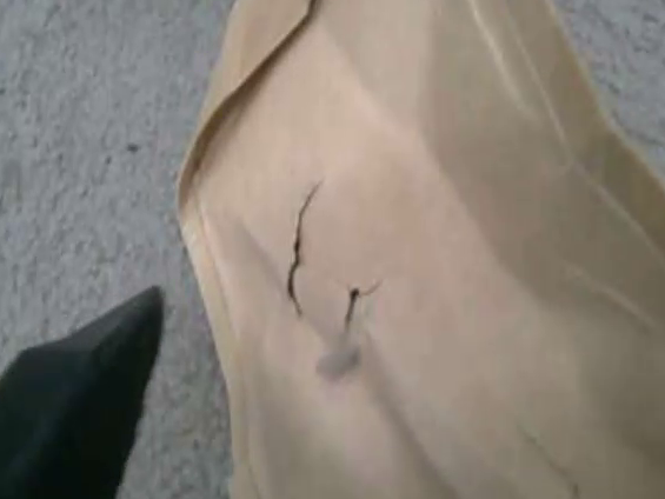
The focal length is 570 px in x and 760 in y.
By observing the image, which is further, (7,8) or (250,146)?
(7,8)

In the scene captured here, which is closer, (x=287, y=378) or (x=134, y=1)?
(x=287, y=378)

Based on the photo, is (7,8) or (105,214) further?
(7,8)

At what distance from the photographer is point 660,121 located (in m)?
0.17

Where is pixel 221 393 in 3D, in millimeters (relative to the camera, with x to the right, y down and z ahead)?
(-31, 30, 160)

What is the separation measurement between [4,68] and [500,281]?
178 millimetres

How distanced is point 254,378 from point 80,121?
0.10m

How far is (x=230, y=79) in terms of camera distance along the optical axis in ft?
0.56

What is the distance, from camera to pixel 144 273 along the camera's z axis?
173 mm

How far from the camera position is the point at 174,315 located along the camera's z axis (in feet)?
0.55

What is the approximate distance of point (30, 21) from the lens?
214mm

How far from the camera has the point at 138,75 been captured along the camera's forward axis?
0.20 metres

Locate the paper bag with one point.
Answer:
[487, 354]

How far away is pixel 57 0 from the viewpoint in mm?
216

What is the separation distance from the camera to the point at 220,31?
203 mm

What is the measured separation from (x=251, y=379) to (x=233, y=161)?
0.05 m

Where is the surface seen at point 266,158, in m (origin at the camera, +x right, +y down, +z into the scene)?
(-0.019, -0.019, 0.167)
